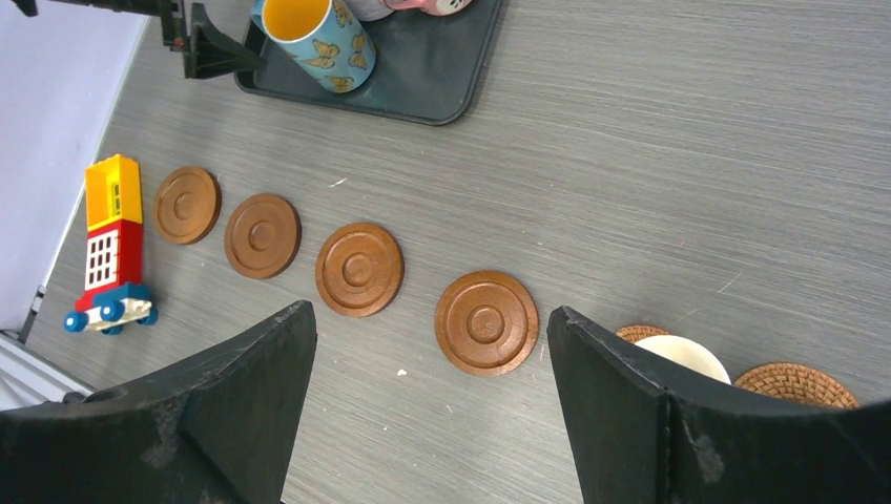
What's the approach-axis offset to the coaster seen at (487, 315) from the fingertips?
Still 17.7 centimeters.
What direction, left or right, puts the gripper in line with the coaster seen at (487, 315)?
Easy: right.
